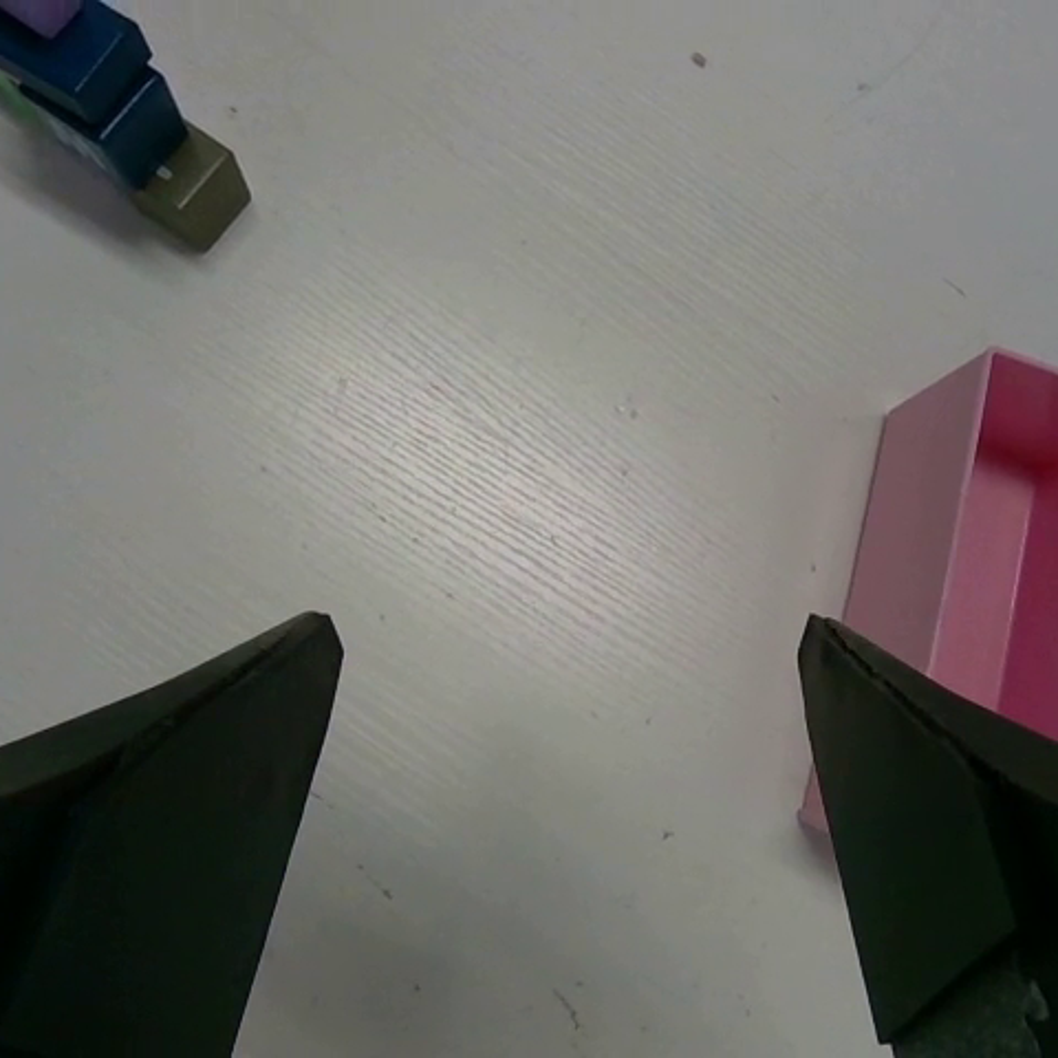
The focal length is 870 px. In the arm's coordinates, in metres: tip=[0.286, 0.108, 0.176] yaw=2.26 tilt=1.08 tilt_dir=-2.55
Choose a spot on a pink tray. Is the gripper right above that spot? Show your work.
Pink tray: pixel (1017, 497)
Spot straight below the gripper: (506, 671)
Gap right in the image ≈ 0.206 m
Gap up in the image ≈ 0.072 m
Image right, in the arm's axes = (cos(yaw), sin(yaw)) = (cos(2.26), sin(2.26)) = (-0.636, 0.772)
Image up, in the arm's axes = (-sin(yaw), cos(yaw)) = (-0.772, -0.636)
Move = gap right * image right + gap up * image up = 0.206 * (-0.636, 0.772) + 0.072 * (-0.772, -0.636) = (-0.187, 0.113) m
Goal = tip + move = (0.286, 0.108) + (-0.187, 0.113) = (0.099, 0.221) m
Distance to move = sqrt((-0.187)^2 + 0.113^2) = 0.218 m
Lined up (within 0.02 m)? 0.218 >= 0.02, so no
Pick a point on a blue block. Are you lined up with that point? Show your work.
Blue block: pixel (91, 65)
Spot straight below the gripper: (506, 671)
Gap right in the image ≈ -0.126 m
Gap up in the image ≈ 0.165 m
Image right, in the arm's axes = (cos(yaw), sin(yaw)) = (cos(2.26), sin(2.26)) = (-0.636, 0.772)
Image up, in the arm's axes = (-sin(yaw), cos(yaw)) = (-0.772, -0.636)
Move = gap right * image right + gap up * image up = -0.126 * (-0.636, 0.772) + 0.165 * (-0.772, -0.636) = (-0.047, -0.202) m
Goal = tip + move = (0.286, 0.108) + (-0.047, -0.202) = (0.239, -0.094) m
Distance to move = sqrt((-0.047)^2 + (-0.202)^2) = 0.207 m
Lined up (within 0.02 m)? 0.207 >= 0.02, so no
